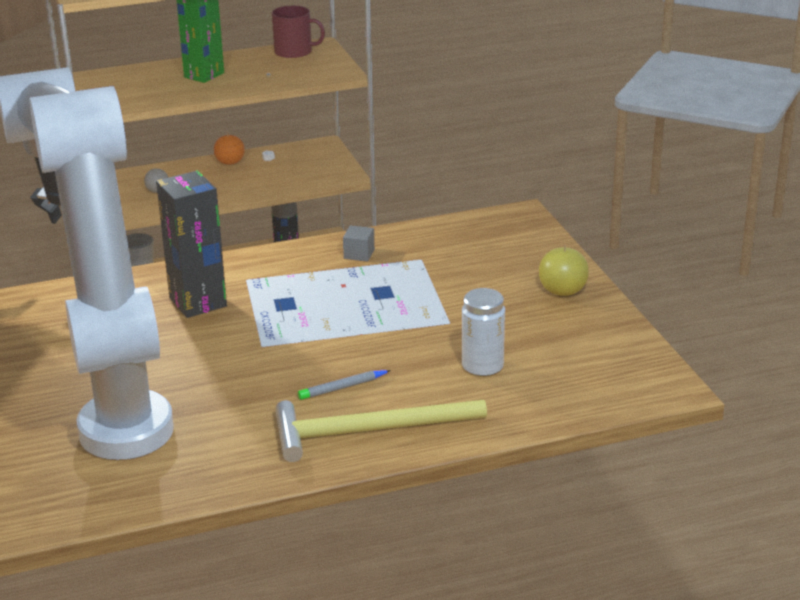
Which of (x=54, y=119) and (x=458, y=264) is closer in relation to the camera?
(x=54, y=119)

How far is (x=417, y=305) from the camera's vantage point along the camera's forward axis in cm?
235.3

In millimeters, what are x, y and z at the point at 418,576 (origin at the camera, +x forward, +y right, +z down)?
(3045, 38, 573)

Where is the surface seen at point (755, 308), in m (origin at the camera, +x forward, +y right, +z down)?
(3.937, 0.953, 0.023)

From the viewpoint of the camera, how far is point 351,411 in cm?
210.4

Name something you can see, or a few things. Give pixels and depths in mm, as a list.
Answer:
- box (192, 243): 2273 mm

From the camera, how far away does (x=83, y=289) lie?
194.0 cm

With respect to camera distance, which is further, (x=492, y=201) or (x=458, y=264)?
(x=492, y=201)

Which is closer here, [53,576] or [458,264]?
[458,264]

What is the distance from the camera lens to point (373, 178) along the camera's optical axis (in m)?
3.419

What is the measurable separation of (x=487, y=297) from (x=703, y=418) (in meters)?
0.355

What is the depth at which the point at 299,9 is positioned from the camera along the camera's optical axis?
344.0 centimetres

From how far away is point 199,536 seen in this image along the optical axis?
10.387 ft

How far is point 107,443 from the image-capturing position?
6.551 ft

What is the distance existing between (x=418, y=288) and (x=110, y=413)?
0.605m

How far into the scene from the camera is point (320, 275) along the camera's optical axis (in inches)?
96.11

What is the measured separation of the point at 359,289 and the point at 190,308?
0.277 meters

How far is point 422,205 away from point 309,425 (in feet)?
8.209
